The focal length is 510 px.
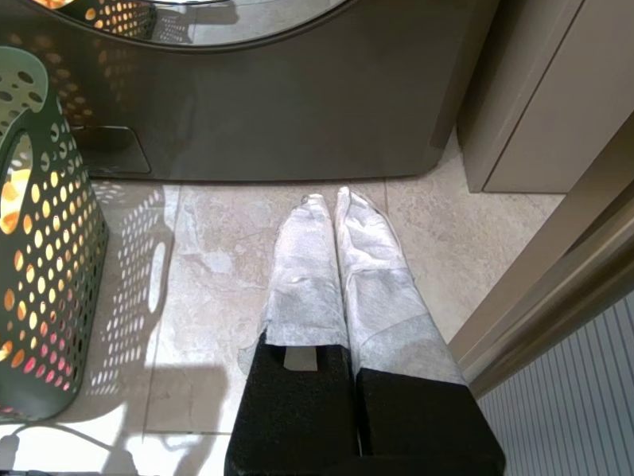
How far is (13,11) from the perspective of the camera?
0.554 metres

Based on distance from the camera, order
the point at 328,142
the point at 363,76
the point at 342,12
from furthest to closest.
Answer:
1. the point at 328,142
2. the point at 363,76
3. the point at 342,12

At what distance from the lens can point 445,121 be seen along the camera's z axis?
2.420 ft

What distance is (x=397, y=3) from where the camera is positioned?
54.9 centimetres

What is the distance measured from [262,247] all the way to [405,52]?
13.56 inches

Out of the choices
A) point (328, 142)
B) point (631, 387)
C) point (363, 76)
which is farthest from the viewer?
point (328, 142)

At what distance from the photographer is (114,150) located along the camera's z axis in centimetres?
76.9

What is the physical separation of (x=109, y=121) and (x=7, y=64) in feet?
0.536

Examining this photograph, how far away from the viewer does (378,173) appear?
0.825m

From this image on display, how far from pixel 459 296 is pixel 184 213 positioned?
43.1 centimetres

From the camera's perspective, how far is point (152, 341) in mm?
716

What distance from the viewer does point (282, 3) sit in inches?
20.94

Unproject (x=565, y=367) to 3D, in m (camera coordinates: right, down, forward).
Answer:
(0.166, 0.086, 0.357)

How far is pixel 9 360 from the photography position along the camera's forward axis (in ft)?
1.613

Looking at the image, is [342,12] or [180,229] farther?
[180,229]

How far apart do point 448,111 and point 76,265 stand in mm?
533

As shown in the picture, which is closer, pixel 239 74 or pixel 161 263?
pixel 239 74

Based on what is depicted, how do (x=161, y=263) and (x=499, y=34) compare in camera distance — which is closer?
(x=499, y=34)

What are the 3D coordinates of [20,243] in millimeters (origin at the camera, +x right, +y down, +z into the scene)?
(-287, 5, 490)

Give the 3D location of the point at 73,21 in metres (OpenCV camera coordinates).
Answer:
(-0.265, -0.236, 0.549)

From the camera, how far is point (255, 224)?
803mm

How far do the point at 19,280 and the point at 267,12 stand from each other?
37.0 cm

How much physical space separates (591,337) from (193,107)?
1.775 feet
